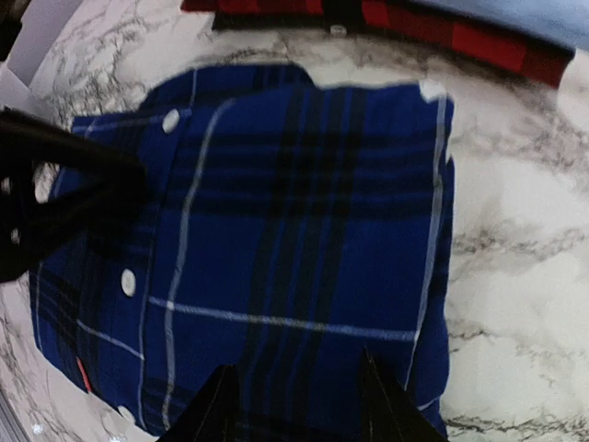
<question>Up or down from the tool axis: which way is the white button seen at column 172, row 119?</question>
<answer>up</answer>
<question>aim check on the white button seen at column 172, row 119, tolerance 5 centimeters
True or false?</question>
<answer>false</answer>
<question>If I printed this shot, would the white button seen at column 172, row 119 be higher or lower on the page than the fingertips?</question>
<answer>higher</answer>
